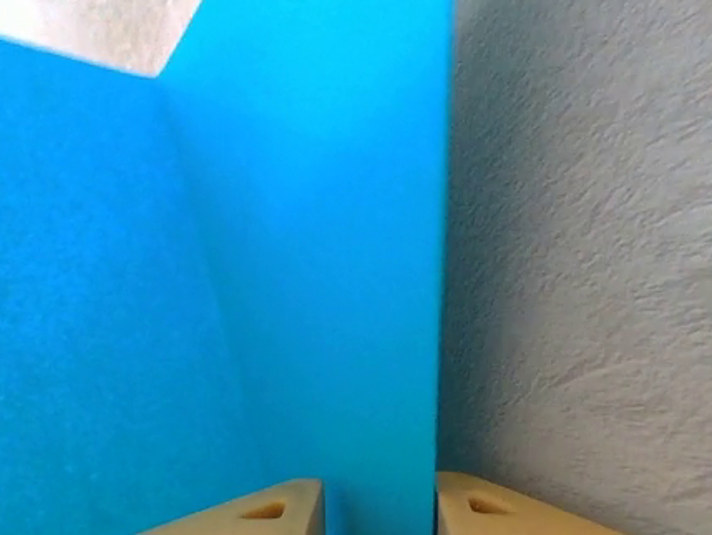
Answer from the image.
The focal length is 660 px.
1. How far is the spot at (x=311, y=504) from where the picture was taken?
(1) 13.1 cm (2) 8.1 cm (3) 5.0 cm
2
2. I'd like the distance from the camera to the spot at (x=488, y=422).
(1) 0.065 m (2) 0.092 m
2
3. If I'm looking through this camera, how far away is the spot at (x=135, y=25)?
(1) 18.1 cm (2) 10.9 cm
1
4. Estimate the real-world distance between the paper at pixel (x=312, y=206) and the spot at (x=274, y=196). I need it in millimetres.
10 mm
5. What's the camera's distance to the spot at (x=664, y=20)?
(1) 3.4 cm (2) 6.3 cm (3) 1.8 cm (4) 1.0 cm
2
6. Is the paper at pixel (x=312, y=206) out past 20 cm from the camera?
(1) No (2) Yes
1
